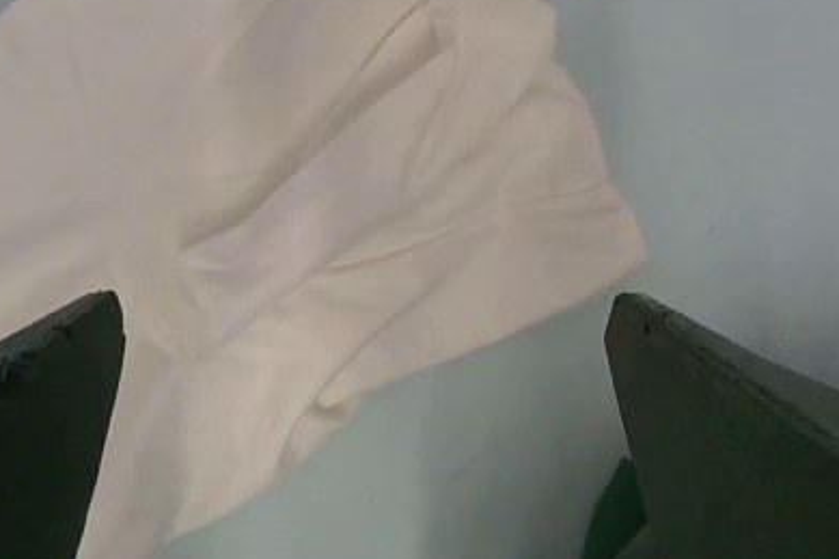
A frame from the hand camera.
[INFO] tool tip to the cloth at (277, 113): 210 millimetres.
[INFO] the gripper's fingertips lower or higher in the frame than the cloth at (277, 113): Lower.
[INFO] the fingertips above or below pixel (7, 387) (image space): Above.
